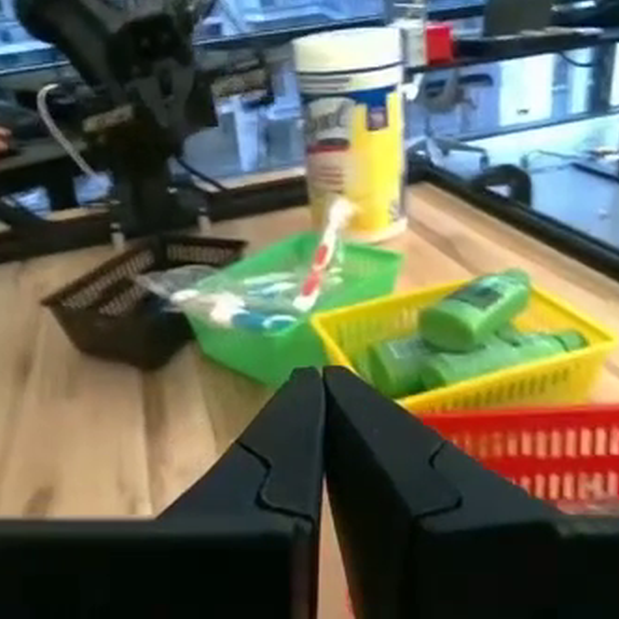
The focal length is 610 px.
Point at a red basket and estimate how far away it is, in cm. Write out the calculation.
Position in the image: (597, 452)
Opposite edges: (582, 407), (582, 498)
Span in the image = 498 - 407 = 91 px
True span ≈ 4.4 cm
Depth = focal length * true span / span in the image = 610 * 4.4 / 91 = 29.5 cm
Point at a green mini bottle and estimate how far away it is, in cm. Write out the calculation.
Position in the image: (480, 308)
Opposite edges: (463, 286), (491, 334)
Span in the image = sqrt((491 - 463)^2 + (334 - 286)^2) = 56 px
True span ≈ 3.3 cm
Depth = focal length * true span / span in the image = 610 * 3.3 / 56 = 35.9 cm
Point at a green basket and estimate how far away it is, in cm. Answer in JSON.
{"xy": [261, 355], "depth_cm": 41.8}
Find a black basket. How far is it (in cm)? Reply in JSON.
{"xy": [120, 323], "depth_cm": 46.6}
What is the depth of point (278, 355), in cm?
40.5
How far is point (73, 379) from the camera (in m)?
0.480
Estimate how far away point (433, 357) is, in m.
0.350
